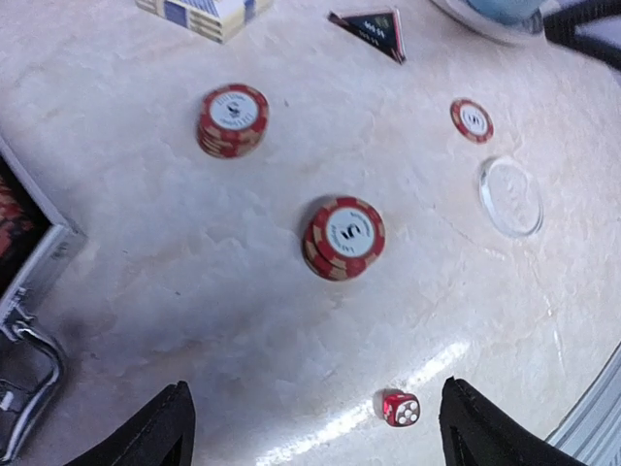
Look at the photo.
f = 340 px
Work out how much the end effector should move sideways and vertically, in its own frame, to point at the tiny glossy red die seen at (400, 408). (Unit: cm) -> 4.5 centimetres right, then 6.3 centimetres down.
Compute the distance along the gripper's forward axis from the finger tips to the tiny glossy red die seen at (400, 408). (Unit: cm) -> ~3.9 centimetres.
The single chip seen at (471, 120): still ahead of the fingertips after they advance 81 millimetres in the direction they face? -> Yep.
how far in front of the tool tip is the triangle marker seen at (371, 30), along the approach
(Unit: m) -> ~0.218 metres.
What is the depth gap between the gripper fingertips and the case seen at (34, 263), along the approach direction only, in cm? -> ~4.4 centimetres.
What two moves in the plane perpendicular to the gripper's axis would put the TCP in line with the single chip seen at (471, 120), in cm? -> 12.3 centimetres right, then 6.2 centimetres up.
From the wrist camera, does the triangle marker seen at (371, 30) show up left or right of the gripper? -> Right.
